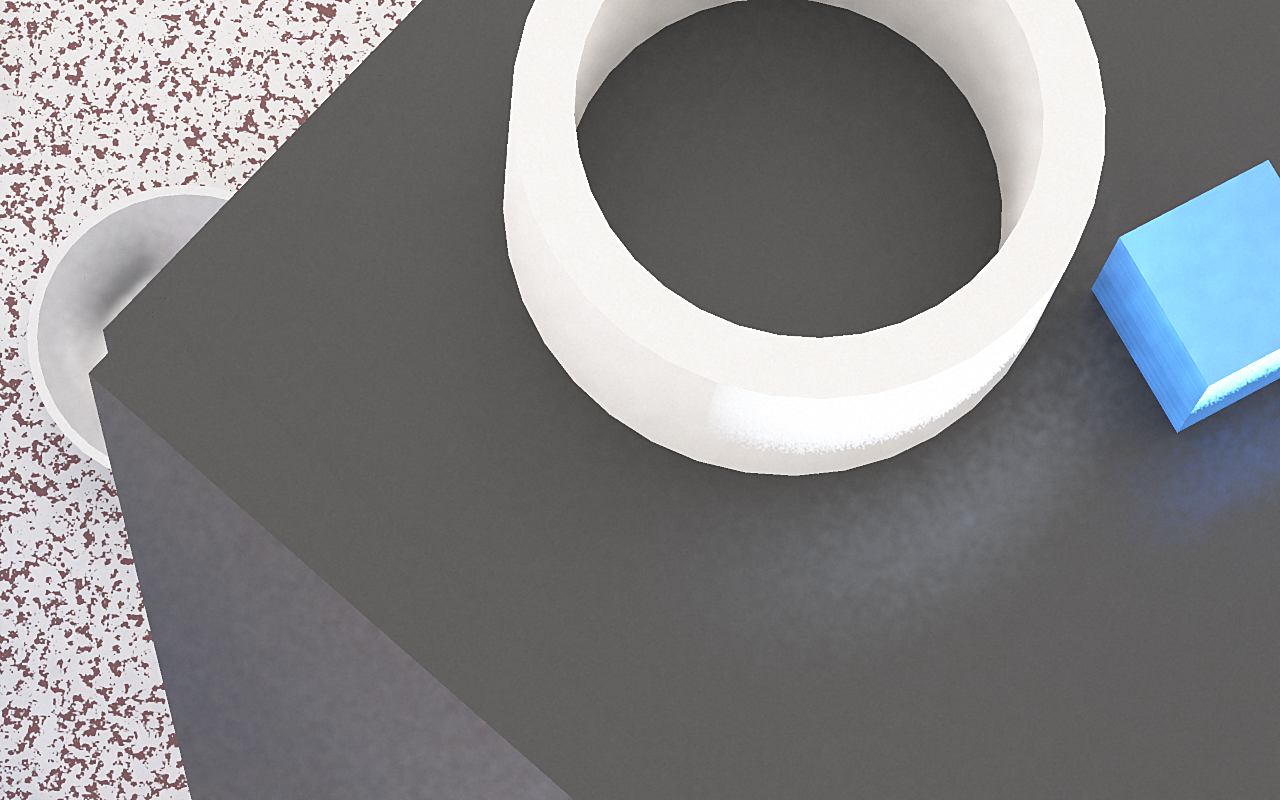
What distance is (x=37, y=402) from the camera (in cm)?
130.8

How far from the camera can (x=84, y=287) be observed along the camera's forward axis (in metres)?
1.30

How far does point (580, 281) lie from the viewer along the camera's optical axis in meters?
0.68

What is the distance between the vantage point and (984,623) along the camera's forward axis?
715 mm

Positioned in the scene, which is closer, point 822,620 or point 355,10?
point 822,620

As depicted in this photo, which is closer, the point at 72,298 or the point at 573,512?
the point at 573,512

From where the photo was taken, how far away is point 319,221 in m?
0.73

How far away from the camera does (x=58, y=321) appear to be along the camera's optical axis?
4.258 ft

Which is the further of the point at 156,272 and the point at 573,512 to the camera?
the point at 156,272

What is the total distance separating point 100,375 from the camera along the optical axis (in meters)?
0.72

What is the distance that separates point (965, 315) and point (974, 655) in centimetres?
6.6

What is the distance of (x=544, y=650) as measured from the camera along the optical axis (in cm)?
70.9

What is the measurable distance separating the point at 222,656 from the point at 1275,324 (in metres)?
0.26

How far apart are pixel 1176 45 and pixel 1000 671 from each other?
117 millimetres

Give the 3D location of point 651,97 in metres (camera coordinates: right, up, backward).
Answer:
(0.002, 0.052, -0.736)

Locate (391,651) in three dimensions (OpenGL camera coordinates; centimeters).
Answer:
(-4.2, -4.2, -71.6)

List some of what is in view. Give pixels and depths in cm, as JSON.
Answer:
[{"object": "cube", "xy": [1202, 296], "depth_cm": 70.2}]

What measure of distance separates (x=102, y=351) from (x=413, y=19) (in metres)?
0.59
